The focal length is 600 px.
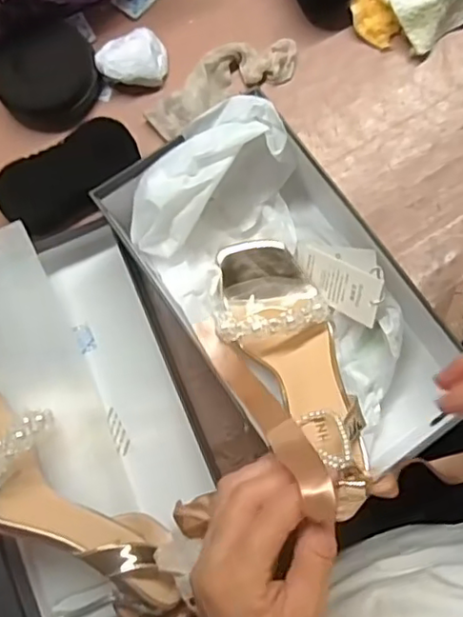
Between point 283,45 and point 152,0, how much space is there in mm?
143

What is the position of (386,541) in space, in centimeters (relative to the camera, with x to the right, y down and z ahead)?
(11.6, 17.1, 44.6)

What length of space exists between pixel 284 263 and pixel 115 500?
0.772ft

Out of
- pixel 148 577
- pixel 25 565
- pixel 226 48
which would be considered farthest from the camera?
pixel 226 48

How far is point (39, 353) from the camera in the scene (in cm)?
52.7

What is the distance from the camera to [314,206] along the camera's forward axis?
0.537 m

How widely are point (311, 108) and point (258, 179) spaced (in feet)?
0.337

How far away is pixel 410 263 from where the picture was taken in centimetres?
51.5

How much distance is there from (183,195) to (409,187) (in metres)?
0.214

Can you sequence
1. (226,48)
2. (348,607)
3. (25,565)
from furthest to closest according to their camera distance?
(226,48), (25,565), (348,607)

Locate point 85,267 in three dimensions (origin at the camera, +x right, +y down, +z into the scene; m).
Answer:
(-0.125, -0.038, 0.544)

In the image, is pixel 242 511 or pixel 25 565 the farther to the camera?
pixel 25 565

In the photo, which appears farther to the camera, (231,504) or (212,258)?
(212,258)

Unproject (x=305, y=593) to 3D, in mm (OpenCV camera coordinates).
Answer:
(38, 141, 307)

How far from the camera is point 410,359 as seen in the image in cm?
50.8

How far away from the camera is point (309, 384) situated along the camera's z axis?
0.454m

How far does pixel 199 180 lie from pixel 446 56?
11.31 inches

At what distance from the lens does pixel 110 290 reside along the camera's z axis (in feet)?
1.792

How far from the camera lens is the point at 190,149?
460 millimetres

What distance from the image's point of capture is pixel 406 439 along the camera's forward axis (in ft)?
1.577

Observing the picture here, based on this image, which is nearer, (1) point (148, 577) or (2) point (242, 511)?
(2) point (242, 511)

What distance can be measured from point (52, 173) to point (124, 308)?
0.130m

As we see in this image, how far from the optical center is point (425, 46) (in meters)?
0.540
